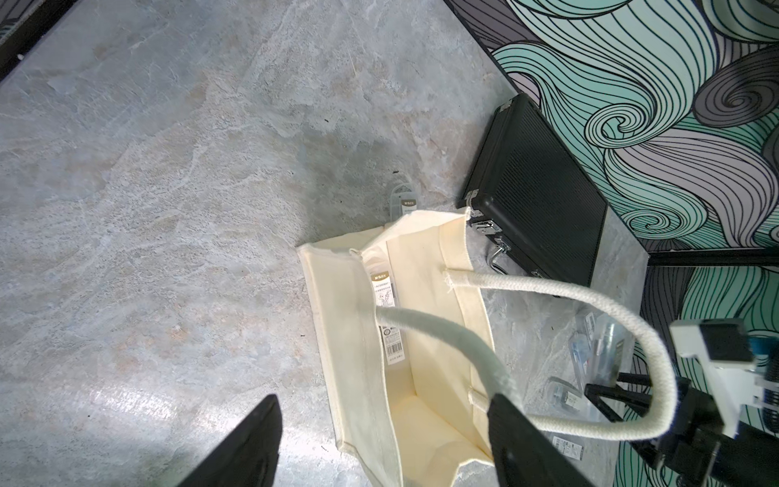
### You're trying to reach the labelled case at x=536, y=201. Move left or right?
right

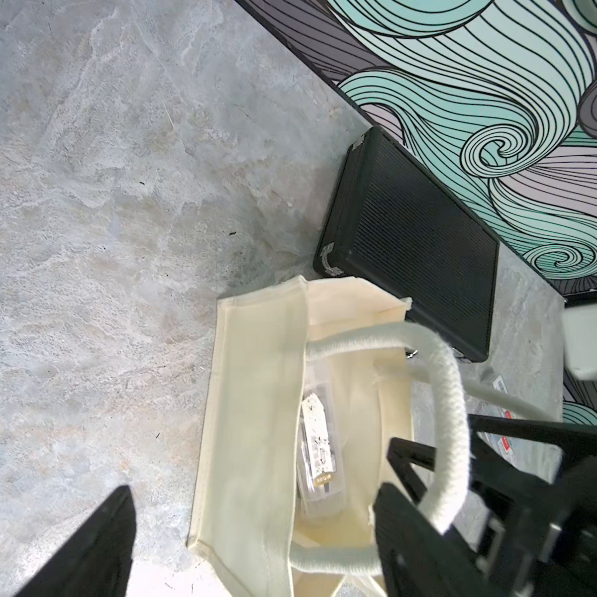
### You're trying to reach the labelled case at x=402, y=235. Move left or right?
right

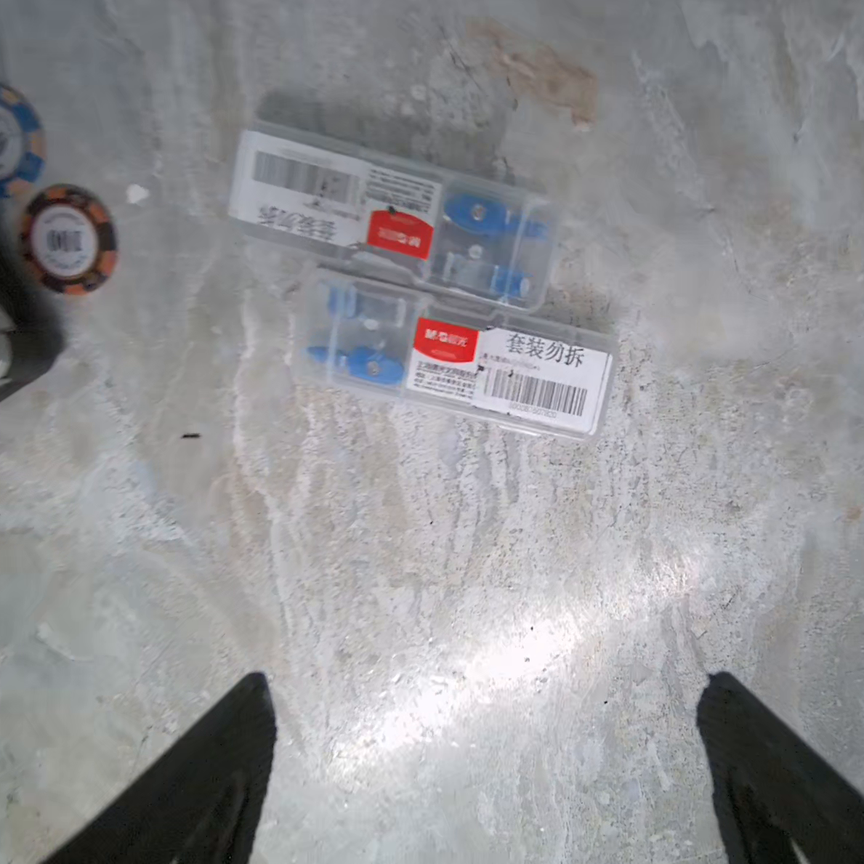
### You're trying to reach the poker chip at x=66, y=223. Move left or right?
left

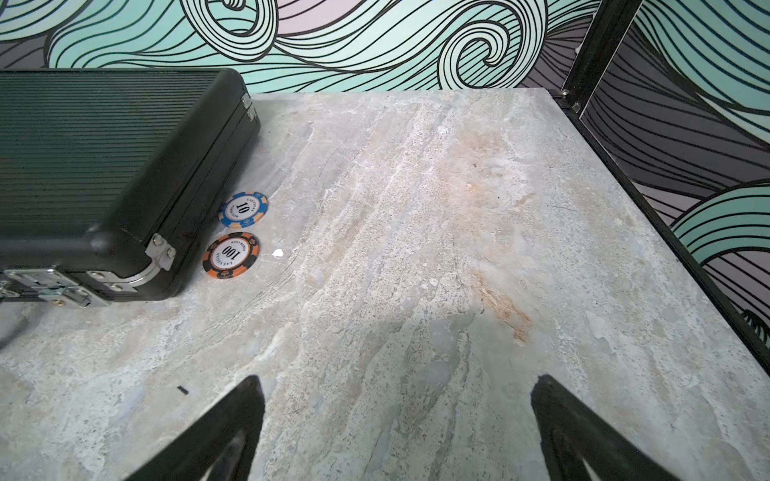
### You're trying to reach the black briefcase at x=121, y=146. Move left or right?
left

